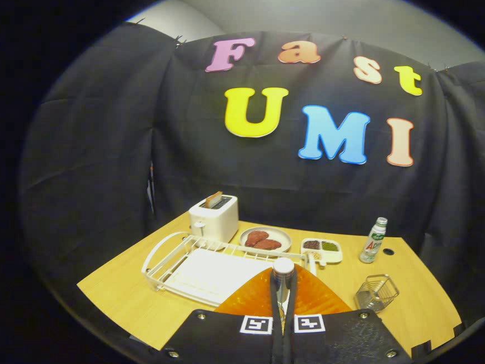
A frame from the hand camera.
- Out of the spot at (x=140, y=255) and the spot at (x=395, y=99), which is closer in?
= spot at (x=140, y=255)
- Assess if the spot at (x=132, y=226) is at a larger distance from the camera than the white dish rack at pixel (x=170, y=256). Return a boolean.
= true
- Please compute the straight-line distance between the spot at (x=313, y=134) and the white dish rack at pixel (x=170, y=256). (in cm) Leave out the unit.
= 84.8
